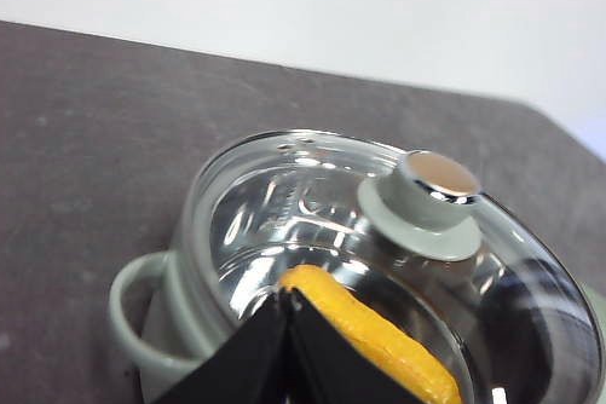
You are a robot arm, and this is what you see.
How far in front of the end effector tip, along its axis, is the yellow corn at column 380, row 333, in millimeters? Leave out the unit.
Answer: 142
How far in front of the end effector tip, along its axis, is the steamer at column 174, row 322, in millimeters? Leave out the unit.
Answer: 104
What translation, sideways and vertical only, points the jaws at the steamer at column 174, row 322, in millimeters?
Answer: left: 52, down: 73
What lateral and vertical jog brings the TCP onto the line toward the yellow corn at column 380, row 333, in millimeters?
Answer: right: 52, down: 105
